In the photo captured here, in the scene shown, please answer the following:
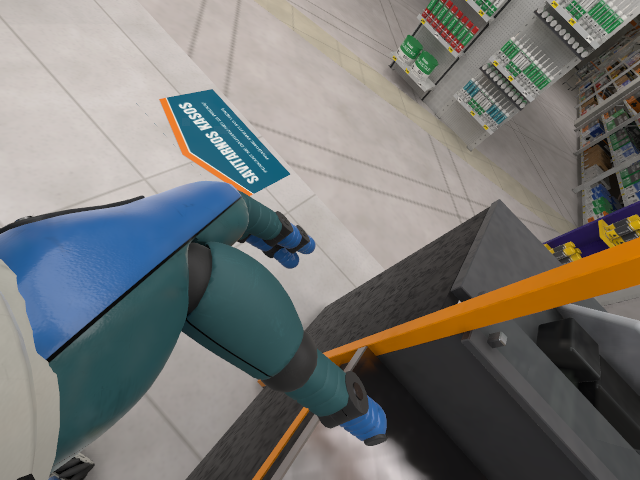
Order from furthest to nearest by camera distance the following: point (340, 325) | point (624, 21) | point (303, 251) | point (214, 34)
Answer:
point (624, 21) → point (214, 34) → point (340, 325) → point (303, 251)

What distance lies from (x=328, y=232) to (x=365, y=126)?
4.940 feet

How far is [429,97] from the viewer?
3.982 meters

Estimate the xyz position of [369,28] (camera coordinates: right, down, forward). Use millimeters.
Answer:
(749, -3201, 4419)

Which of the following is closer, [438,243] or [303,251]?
[303,251]

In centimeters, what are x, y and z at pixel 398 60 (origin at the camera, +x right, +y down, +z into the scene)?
(98.1, -224.3, 364.9)

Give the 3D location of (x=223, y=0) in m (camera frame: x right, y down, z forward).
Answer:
(-0.942, -2.339, 2.852)

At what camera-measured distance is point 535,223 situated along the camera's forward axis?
3.885 meters

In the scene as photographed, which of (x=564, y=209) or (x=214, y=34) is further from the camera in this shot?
(x=564, y=209)

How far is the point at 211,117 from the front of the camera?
2.052 meters

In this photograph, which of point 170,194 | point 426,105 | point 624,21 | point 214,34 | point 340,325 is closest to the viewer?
point 170,194

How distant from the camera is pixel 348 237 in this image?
6.988 ft

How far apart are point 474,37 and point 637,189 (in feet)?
10.684

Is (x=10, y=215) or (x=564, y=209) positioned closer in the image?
(x=10, y=215)

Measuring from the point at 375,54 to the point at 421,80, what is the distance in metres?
0.837

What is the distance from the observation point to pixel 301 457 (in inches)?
21.03

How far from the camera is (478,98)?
3664 millimetres

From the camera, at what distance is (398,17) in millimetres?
5432

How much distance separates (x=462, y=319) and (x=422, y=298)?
0.215m

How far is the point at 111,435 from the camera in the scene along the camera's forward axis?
1.077 meters

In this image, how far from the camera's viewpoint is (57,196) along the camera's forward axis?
136.4 centimetres

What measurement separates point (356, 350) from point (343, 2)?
17.537 feet

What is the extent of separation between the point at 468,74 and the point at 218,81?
10.024 ft
